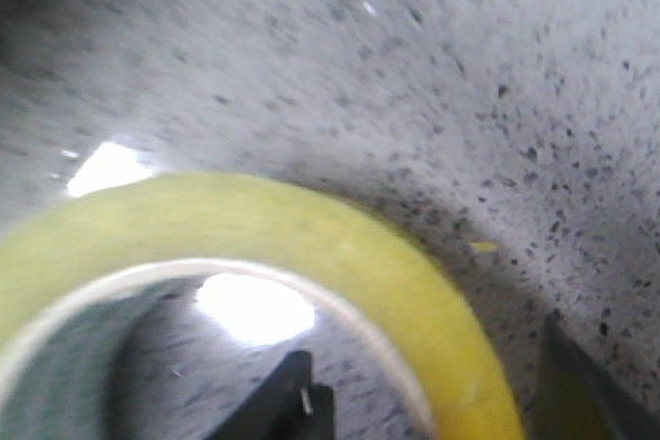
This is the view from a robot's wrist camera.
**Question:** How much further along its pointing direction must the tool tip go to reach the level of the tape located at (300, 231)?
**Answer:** 1.1 cm ahead.

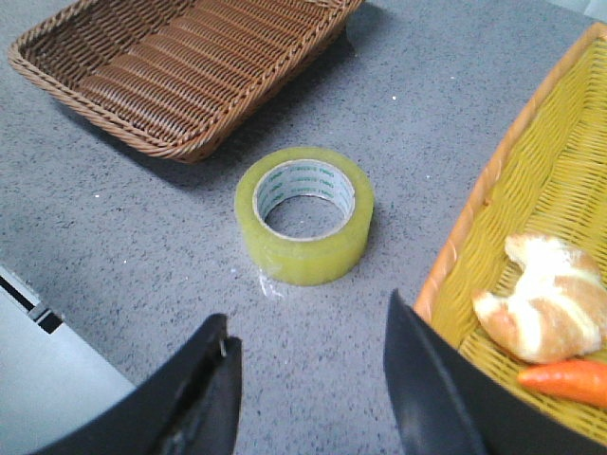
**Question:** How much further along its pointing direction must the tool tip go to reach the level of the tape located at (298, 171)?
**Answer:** 29.3 cm ahead.

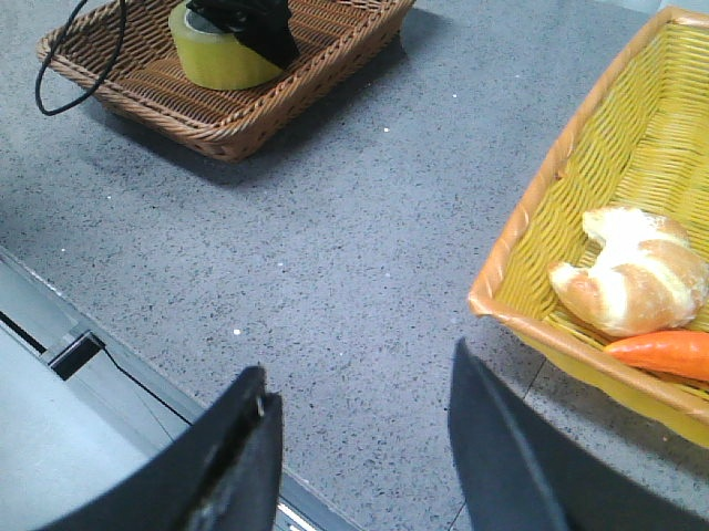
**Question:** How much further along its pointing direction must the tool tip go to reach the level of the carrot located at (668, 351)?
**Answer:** 16.9 cm ahead.

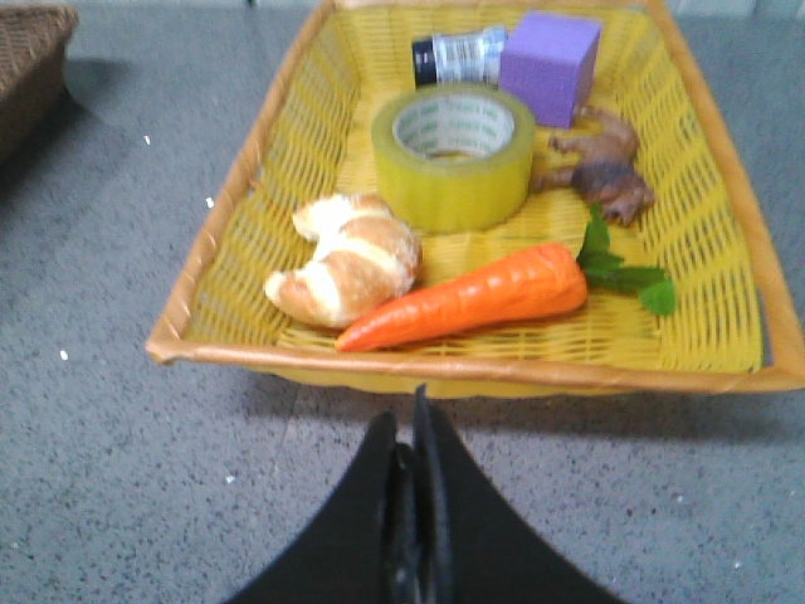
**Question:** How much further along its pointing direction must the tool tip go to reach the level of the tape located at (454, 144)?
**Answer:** 37.4 cm ahead.

